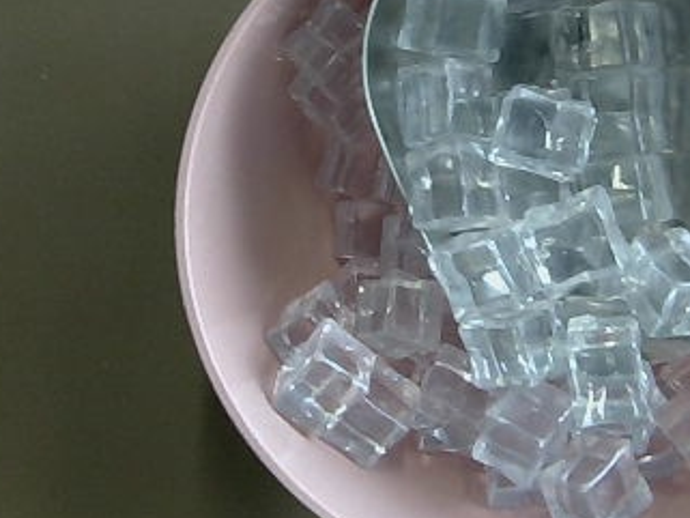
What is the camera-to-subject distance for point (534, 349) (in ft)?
0.919

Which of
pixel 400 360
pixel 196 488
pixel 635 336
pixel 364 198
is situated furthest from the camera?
pixel 196 488

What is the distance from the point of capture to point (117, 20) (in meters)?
0.375

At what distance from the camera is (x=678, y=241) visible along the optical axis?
10.99 inches

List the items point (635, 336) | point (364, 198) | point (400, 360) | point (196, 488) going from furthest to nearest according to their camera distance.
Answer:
point (196, 488), point (364, 198), point (400, 360), point (635, 336)

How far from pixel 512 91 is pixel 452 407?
0.100 m

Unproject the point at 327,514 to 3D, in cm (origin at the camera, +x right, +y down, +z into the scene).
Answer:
(-0.4, 6.7, 26.9)

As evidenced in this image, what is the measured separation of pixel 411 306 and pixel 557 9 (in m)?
0.100

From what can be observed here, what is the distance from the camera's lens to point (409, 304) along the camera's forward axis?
31.0 centimetres

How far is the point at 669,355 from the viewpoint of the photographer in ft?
0.947

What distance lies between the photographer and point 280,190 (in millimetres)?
333

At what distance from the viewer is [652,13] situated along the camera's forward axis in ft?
0.903

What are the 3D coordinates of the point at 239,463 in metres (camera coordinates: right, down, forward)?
(-0.038, 0.074, 0.369)

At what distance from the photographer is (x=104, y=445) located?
371 millimetres

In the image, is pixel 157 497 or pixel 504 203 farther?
pixel 157 497

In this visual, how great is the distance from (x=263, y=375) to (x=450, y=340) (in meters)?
0.059

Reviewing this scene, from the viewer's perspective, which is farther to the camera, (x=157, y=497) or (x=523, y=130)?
(x=157, y=497)

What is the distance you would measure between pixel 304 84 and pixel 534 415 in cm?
12.5

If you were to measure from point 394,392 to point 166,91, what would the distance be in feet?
0.484

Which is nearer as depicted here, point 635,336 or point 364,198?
point 635,336

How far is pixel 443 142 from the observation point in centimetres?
28.2

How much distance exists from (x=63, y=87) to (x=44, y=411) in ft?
0.394

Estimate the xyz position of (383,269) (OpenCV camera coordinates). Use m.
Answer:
(0.013, 0.003, 0.329)
